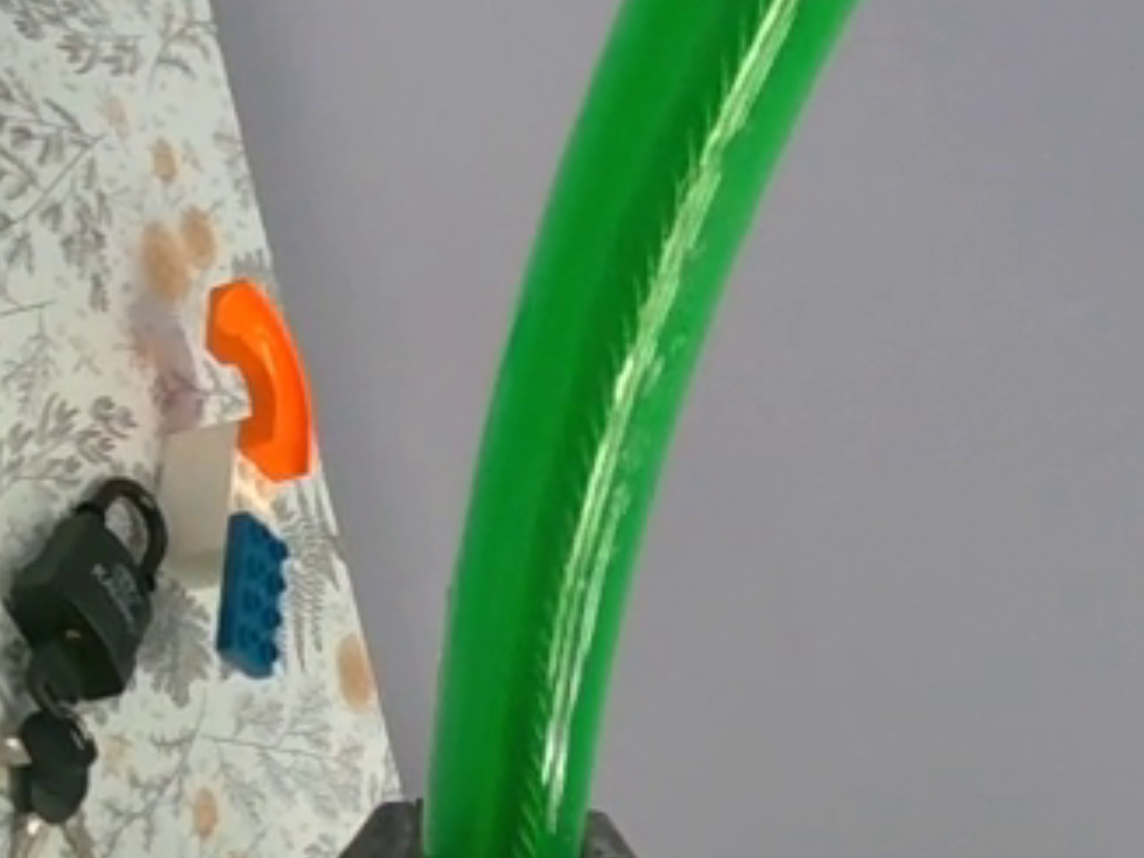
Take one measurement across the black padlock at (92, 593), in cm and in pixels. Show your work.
Physical span ≈ 5.5 cm
Opposite edges: (13, 577), (150, 605)
Span in pixels = sqrt((150 - 13)^2 + (605 - 577)^2) = 140 px
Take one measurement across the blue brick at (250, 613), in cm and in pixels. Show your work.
Physical span ≈ 6.8 cm
Opposite edges: (247, 673), (256, 519)
Span in pixels = sqrt((256 - 247)^2 + (673 - 519)^2) = 154 px
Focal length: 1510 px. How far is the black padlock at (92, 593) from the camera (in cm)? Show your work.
Distance = focal length * physical span / span in pixels = 1510 * 5.5 / 140 = 59.3 cm
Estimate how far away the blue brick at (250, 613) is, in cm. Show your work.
Distance = focal length * physical span / span in pixels = 1510 * 6.8 / 154 = 66.7 cm
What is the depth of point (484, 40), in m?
0.767
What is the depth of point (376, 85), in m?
0.788
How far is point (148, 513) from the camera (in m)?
0.633
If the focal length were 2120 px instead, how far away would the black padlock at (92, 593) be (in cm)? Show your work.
Distance = focal length * physical span / span in pixels = 2120 * 5.5 / 140 = 83.3 cm
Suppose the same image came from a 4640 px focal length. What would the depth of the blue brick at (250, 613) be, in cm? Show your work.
Distance = focal length * physical span / span in pixels = 4640 * 6.8 / 154 = 204.9 cm
